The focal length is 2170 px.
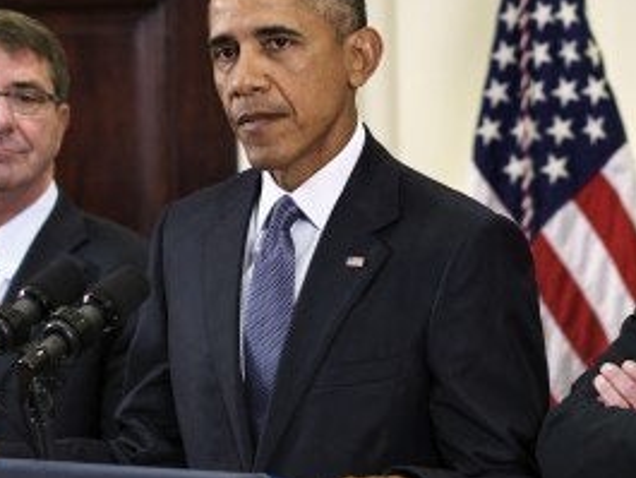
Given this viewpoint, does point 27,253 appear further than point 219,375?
Yes

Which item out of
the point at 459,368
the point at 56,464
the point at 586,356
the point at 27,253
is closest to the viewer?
the point at 56,464

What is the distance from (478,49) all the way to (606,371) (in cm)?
231

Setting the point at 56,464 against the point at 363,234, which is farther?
the point at 363,234

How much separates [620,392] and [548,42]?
2010 millimetres

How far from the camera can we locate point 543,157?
4.77m

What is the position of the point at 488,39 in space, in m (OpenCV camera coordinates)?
(0.40, -0.47, 5.16)

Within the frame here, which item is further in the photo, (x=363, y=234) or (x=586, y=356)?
(x=586, y=356)

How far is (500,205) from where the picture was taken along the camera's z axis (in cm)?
483

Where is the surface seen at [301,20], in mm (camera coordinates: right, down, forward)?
(-23, -300, 2987)

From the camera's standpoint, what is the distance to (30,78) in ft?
12.4

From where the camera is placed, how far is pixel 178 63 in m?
5.18

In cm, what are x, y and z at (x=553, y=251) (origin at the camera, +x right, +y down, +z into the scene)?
(51, 3, 474)

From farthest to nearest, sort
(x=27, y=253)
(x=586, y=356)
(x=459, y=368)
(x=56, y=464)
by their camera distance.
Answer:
(x=586, y=356) → (x=27, y=253) → (x=459, y=368) → (x=56, y=464)

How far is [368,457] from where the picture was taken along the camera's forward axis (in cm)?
290

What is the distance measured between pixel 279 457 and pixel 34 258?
92 cm

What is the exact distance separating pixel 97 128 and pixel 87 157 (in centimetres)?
7

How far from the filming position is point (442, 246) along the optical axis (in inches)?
116

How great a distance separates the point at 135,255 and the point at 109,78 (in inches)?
60.6

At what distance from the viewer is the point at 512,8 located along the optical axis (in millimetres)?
4892

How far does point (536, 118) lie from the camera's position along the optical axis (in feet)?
15.7

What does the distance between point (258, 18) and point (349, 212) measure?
294mm

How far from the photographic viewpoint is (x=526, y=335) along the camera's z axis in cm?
293
